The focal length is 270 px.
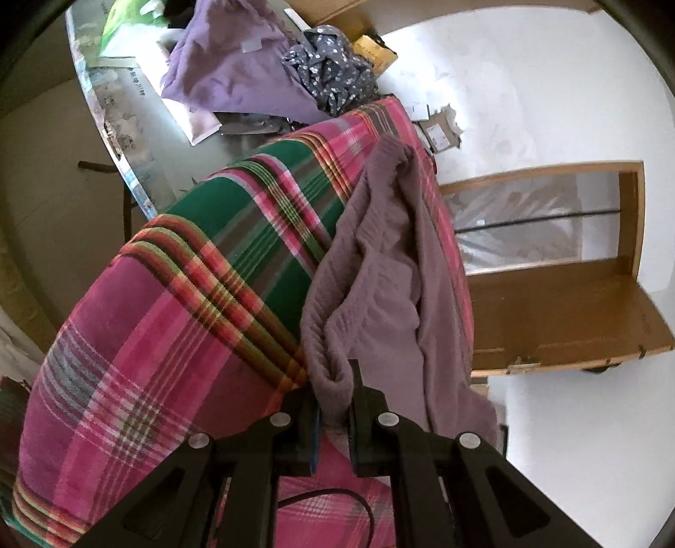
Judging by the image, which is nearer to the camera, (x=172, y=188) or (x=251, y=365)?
(x=251, y=365)

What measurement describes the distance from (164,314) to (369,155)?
25.5cm

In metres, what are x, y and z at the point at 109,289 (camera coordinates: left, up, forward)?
(0.090, -0.003, 0.075)

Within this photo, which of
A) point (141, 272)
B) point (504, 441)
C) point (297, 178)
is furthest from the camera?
point (504, 441)

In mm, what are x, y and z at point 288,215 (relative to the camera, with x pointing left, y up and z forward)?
(30, 36, 159)

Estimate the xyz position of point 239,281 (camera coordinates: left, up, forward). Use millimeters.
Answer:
(48, -3, 123)

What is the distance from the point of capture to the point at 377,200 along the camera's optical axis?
0.771 feet

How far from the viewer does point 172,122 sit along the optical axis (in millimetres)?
203

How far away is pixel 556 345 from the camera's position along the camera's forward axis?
953 mm

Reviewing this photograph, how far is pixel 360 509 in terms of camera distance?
0.17 meters

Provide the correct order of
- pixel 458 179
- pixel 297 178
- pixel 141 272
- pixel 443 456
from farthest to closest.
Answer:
1. pixel 458 179
2. pixel 297 178
3. pixel 141 272
4. pixel 443 456

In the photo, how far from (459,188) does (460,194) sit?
0.30 meters

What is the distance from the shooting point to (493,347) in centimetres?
118.0

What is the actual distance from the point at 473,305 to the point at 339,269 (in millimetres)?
1705

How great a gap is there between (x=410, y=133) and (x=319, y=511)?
1.944 feet

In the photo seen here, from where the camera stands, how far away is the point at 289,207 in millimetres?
161

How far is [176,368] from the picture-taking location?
0.292ft

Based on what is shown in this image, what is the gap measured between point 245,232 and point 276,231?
2.2 cm

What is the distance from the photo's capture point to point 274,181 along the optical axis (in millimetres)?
153

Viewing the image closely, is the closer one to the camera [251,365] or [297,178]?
[251,365]

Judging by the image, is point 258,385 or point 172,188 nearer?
point 258,385

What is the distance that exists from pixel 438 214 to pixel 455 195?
4.417 ft

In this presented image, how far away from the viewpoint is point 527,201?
1430 mm
